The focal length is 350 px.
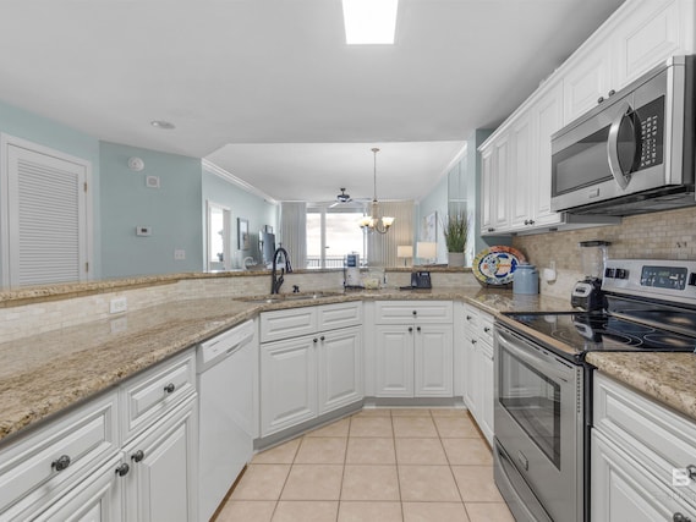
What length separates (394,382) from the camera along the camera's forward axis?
2717mm

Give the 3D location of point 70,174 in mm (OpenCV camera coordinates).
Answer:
(-2728, -857, 3580)

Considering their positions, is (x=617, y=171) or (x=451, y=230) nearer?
(x=617, y=171)

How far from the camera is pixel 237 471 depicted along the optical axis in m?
1.87

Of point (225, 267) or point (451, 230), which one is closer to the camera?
point (451, 230)

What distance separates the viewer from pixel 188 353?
1.39m

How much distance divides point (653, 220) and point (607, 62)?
74cm

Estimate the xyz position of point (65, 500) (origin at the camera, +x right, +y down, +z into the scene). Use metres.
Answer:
(-0.63, 0.53, 0.81)

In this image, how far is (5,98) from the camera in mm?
2868

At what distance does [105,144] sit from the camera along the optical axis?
3.94 metres

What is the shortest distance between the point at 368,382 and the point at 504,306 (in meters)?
1.24

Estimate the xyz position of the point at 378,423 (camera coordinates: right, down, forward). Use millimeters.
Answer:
(227, 1176, 2528)

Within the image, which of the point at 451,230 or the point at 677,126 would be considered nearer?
the point at 677,126

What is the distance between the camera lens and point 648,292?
58.8 inches

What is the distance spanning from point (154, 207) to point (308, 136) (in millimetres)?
2170

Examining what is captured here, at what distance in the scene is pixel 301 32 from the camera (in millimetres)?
1890

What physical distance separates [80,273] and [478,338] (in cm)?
387

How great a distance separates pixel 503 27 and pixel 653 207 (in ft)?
3.81

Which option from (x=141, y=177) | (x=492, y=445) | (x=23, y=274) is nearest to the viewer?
(x=492, y=445)

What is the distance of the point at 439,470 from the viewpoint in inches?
77.7

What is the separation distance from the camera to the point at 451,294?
268cm

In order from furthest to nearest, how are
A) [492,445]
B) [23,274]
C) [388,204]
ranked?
1. [388,204]
2. [23,274]
3. [492,445]

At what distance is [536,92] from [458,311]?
153cm
